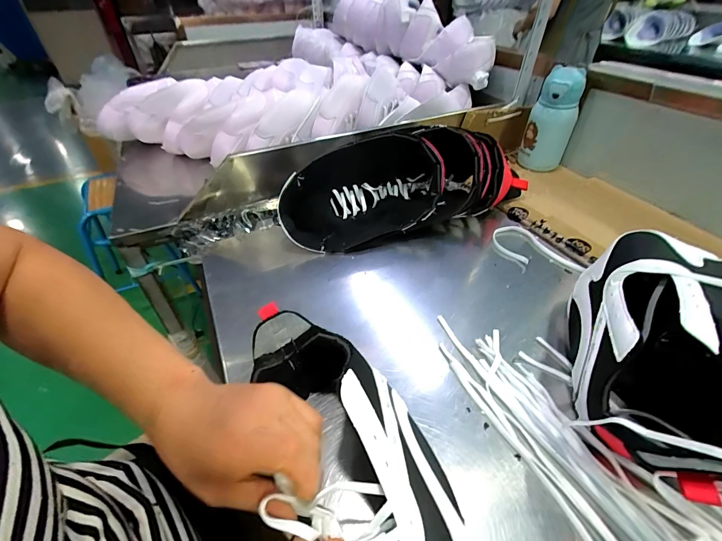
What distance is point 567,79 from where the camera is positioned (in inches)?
23.15

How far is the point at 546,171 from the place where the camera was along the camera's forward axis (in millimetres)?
713

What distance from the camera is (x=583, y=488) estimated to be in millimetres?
277

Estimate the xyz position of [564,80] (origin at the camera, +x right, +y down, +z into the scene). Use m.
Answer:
(0.347, -0.325, 0.589)

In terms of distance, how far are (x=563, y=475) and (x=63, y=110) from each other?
2.411 meters

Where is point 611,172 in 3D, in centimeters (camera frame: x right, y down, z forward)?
(47.2, -18.5, 65.1)

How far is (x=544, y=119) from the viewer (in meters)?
0.652

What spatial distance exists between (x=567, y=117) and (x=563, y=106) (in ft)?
0.079

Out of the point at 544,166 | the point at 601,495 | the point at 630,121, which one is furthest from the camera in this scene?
the point at 544,166

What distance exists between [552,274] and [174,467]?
48.6 centimetres

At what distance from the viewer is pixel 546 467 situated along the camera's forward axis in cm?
29.1

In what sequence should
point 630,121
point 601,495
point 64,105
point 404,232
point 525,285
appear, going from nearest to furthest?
point 601,495 < point 525,285 < point 404,232 < point 630,121 < point 64,105

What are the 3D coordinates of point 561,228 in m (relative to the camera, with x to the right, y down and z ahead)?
(0.322, -0.067, 0.554)

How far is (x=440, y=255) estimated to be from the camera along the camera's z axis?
528 millimetres

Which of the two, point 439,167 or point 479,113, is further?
point 479,113

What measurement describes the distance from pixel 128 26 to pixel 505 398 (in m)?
2.766

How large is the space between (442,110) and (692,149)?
40.8 cm

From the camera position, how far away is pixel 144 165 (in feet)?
2.615

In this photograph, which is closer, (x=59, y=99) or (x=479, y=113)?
(x=479, y=113)

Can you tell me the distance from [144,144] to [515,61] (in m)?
0.850

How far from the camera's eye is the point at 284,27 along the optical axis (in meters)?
1.498

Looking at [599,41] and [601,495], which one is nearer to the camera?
[601,495]

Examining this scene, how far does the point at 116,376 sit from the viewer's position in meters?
0.259
